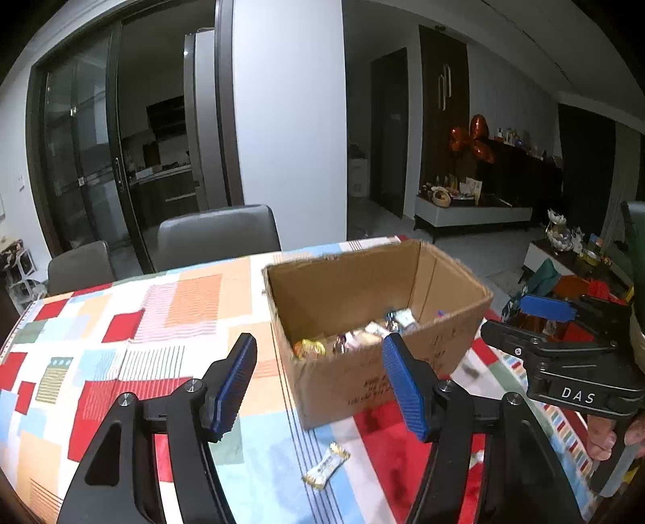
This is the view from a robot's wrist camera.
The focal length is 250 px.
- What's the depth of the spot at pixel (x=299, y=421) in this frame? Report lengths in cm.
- 24.9 cm
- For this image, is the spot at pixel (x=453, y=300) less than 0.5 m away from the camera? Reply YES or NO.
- YES
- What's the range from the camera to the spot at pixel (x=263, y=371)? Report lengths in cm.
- 33.8 cm
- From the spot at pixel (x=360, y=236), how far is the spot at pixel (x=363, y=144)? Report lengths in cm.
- 216.5 cm
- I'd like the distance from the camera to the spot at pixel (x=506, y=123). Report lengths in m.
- 2.029 m
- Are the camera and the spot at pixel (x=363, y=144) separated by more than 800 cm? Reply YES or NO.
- NO
